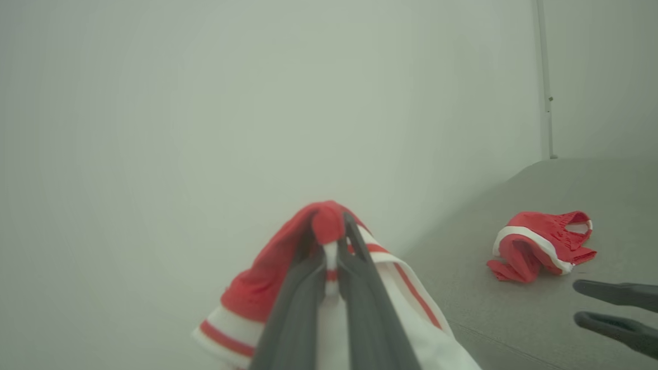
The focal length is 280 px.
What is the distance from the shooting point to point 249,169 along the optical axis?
53.7cm

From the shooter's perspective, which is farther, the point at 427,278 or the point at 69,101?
the point at 427,278

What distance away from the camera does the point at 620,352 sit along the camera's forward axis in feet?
1.009

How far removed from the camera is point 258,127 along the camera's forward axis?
532 millimetres

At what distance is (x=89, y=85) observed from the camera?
37.8 cm

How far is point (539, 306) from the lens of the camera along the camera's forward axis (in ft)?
1.322

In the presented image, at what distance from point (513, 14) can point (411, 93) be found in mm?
652

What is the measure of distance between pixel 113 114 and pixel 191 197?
0.169 m

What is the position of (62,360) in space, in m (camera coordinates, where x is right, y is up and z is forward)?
(-0.399, -0.264, 0.397)

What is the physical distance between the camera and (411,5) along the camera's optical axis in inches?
27.13

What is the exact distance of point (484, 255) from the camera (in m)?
0.556

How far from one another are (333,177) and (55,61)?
1.656ft

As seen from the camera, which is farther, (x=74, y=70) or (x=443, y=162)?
(x=443, y=162)

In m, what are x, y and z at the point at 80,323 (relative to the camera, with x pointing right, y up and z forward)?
(-0.377, -0.210, 0.408)

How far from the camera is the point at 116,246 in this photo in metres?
0.427

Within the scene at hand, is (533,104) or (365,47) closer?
(365,47)

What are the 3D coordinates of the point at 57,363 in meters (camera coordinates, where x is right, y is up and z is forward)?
(-0.405, -0.267, 0.395)

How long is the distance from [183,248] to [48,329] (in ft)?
0.675

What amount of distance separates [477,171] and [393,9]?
64.3cm

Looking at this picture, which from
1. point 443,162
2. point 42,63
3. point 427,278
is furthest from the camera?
point 443,162

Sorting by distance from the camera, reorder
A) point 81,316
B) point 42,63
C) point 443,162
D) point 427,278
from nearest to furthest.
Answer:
point 42,63 → point 81,316 → point 427,278 → point 443,162

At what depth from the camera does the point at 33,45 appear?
13.16 inches

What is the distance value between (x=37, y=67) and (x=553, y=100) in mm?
1441
